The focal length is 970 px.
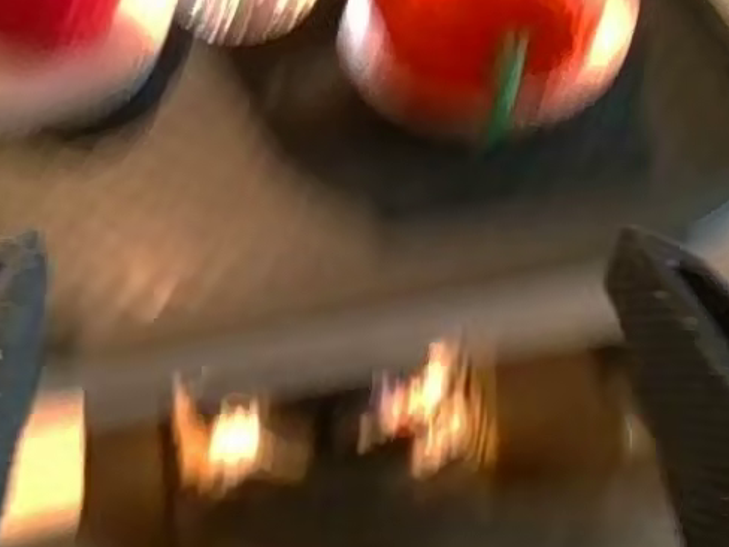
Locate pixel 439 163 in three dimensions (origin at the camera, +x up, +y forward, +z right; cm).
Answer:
(3.8, 34.1, 2.5)

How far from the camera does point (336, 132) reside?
0.349 meters

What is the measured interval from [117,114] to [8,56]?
1.75 inches

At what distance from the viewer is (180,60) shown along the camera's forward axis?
368 millimetres

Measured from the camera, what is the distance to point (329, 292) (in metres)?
0.318

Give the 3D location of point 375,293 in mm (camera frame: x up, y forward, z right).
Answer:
(-6, 317, 2)

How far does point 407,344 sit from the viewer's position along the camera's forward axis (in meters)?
0.326

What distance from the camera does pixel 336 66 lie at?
0.364 metres

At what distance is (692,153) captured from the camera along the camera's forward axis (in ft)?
1.122

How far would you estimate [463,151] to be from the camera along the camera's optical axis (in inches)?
13.52

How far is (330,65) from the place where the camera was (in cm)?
36.4

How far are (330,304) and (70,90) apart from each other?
12.6 cm

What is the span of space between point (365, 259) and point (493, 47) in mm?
77

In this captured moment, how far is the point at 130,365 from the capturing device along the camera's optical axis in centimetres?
31.1

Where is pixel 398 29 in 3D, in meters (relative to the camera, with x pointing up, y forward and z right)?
(0.076, 0.307, 0.009)

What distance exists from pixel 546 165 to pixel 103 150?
0.157 m
